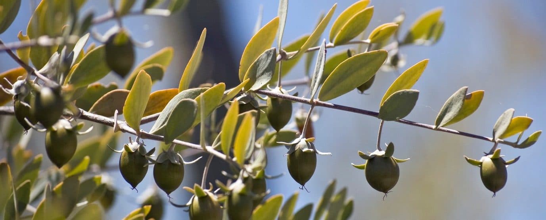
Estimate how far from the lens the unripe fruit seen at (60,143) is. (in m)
0.335 m.
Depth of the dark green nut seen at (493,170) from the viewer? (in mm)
355 mm.
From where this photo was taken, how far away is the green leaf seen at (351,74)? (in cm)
34.7 cm.
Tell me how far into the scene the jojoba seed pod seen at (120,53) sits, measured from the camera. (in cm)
29.8 cm.
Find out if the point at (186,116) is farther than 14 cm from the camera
Yep.
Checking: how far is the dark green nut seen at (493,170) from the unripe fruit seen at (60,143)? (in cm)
18.5 cm.
